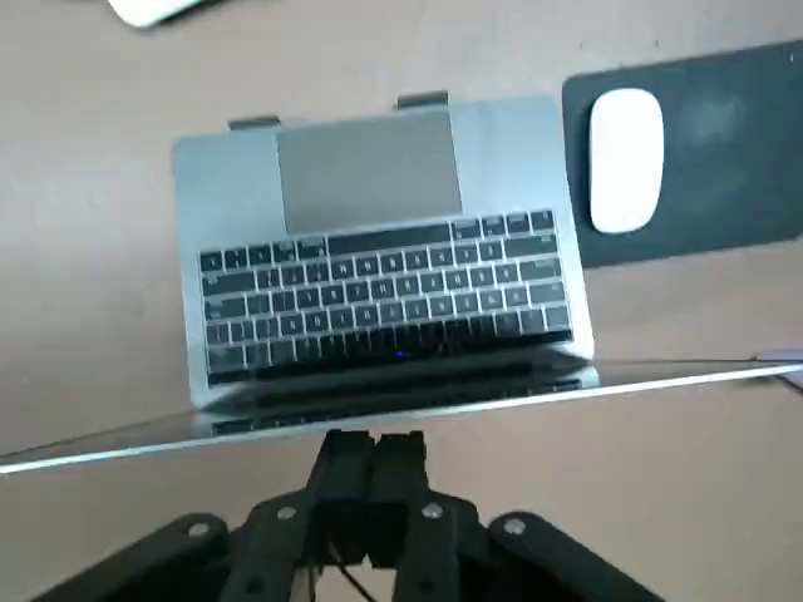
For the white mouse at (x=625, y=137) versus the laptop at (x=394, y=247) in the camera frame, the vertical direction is up.
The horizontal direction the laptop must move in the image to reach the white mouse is right.
